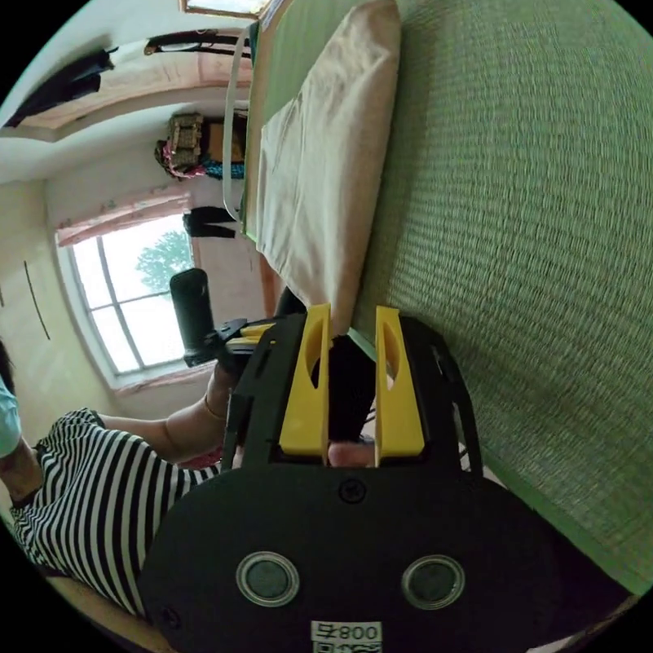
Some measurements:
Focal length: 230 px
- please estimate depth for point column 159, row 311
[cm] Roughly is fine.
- 390 cm.
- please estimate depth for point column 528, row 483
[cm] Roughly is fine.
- 8 cm.
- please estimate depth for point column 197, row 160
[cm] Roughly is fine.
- 207 cm.
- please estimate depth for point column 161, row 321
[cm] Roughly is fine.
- 401 cm.
